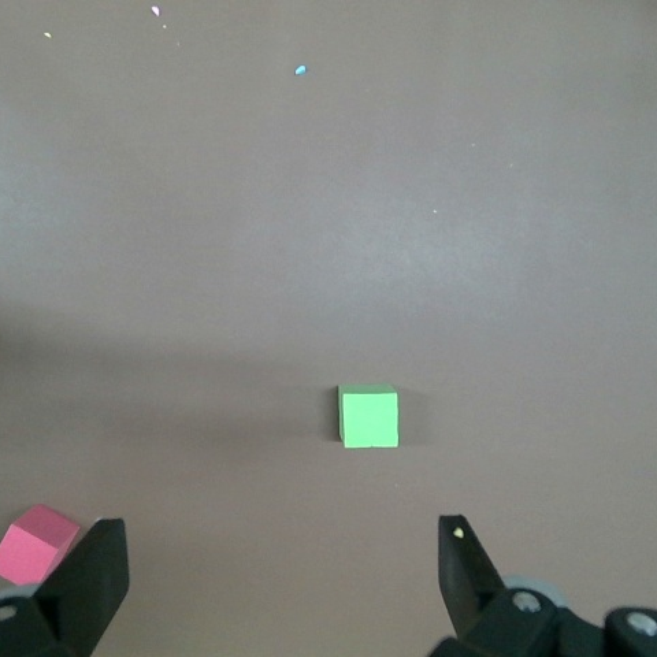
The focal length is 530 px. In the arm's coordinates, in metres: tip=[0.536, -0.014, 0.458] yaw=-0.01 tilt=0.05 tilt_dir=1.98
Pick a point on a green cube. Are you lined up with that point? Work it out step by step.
Green cube: at (368, 407)
Spot straight below the gripper: (315, 354)
Error right in the picture ≈ 0.058 m
Error up in the picture ≈ -0.051 m
Picture right, in the arm's axes = (cos(yaw), sin(yaw)) = (cos(-0.01), sin(-0.01)) = (1.000, -0.010)
Picture up, in the arm's axes = (-sin(yaw), cos(yaw)) = (0.010, 1.000)
Move = error right * picture right + error up * picture up = 0.058 * (1.000, -0.010) + (-0.051) * (0.010, 1.000) = (0.057, -0.052) m
Target = tip + move = (0.536, -0.014) + (0.057, -0.052) = (0.593, -0.066) m
Distance to move = sqrt(0.057^2 + (-0.052)^2) = 0.077 m
Lined up (within 0.02 m)? 0.077 >= 0.02, so no
